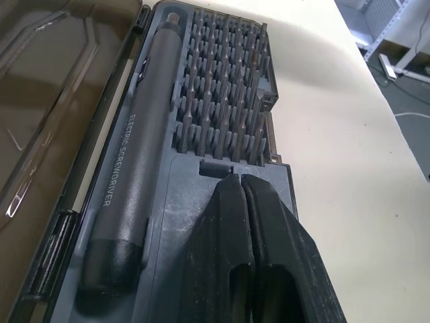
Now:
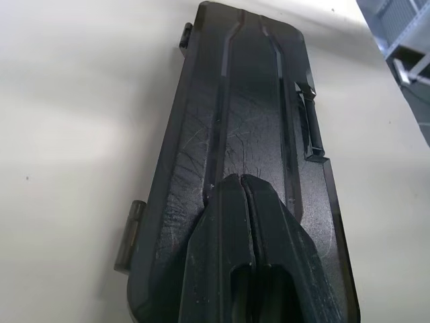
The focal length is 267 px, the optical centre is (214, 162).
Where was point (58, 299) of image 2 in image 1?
out of view
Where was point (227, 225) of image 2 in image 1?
on the gripper
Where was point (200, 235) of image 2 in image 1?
on the gripper
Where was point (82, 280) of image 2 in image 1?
out of view
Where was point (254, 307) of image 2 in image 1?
on the gripper
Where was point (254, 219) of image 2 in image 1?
on the gripper
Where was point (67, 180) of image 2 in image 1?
out of view
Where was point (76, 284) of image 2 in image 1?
out of view
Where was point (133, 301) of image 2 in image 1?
on the gripper
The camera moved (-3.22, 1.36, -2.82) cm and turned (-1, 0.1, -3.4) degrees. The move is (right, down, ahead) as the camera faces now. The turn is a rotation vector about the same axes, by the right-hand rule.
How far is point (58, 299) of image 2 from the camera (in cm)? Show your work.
Match in image 1: out of view, so can't triangulate
Depth by eye ≈ 8.4 cm
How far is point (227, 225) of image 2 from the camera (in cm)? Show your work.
Match in image 1: it moves with the camera, so can't triangulate
Depth by eye ≈ 6.5 cm
